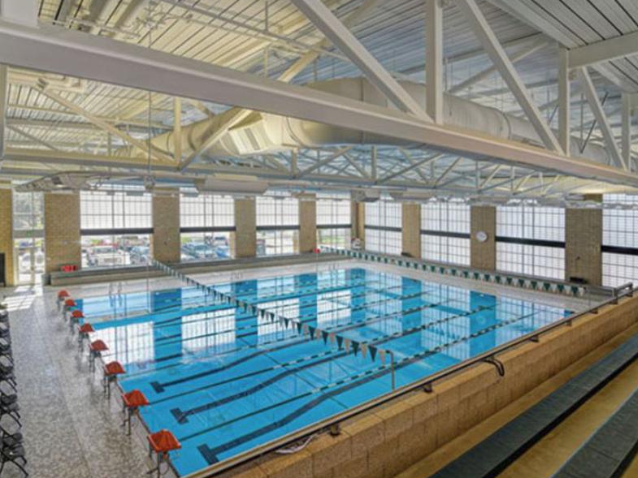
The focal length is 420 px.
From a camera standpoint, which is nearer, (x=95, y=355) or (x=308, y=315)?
(x=95, y=355)

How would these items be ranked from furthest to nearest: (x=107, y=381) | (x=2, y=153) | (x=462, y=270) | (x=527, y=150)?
1. (x=462, y=270)
2. (x=107, y=381)
3. (x=2, y=153)
4. (x=527, y=150)

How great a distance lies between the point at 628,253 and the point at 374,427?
20561mm

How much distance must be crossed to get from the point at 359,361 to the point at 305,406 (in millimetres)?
2647

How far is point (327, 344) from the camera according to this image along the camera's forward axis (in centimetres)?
1197

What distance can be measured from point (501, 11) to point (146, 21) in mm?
3558

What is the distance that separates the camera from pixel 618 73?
5663 millimetres

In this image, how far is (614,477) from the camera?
2.68 m

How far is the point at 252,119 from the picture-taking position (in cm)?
645

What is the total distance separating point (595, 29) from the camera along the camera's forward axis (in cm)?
425

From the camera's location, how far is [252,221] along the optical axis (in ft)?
83.6

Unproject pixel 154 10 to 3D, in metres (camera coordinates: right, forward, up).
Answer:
(-1.67, 4.22, 2.33)

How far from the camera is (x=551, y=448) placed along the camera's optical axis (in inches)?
144

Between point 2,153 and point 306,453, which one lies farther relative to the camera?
point 2,153

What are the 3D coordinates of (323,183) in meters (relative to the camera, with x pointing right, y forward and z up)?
(0.11, 12.49, 1.61)

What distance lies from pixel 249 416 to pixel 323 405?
4.98 ft

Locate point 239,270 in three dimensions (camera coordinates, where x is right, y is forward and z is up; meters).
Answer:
(-4.35, 22.59, -1.72)

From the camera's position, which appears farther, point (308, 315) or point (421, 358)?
point (308, 315)

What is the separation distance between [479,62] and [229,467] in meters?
6.25

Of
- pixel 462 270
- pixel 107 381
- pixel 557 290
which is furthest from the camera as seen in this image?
pixel 462 270

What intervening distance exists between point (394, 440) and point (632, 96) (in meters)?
6.03

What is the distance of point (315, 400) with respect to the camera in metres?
8.80

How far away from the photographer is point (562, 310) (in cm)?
1570
